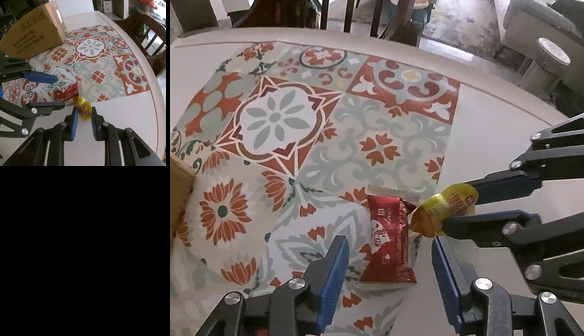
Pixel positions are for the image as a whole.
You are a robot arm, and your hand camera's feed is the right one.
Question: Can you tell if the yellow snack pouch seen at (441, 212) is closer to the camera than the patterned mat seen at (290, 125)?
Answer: yes

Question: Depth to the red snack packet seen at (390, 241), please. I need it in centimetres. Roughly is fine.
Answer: 12 cm

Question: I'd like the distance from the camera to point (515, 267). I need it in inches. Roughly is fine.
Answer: 5 in

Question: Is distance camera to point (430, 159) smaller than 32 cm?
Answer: yes

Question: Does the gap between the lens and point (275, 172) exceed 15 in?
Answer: no

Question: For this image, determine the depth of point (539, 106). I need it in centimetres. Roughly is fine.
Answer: 20 cm

